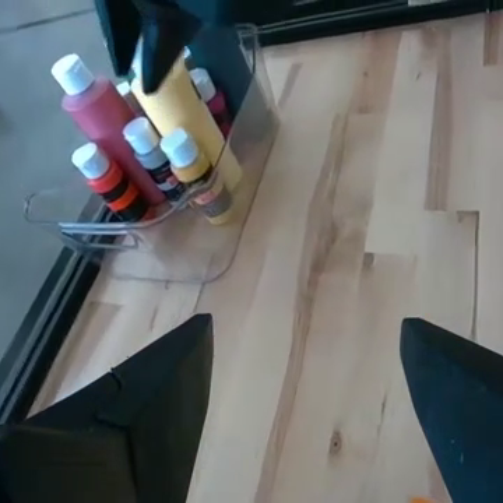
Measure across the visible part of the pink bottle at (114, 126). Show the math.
Physical size ≈ 4.6 cm
Opposite edges: (96, 143), (133, 111)
Size in the image = √((133 − 96)² + (143 − 111)²) = 49 px
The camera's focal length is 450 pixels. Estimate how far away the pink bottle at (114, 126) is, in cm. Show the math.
Depth = focal length × physical size / size in the image = 450 × 4.6 / 49 = 42.2 cm
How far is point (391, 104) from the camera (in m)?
0.47
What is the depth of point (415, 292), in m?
0.34
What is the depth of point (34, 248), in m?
1.92
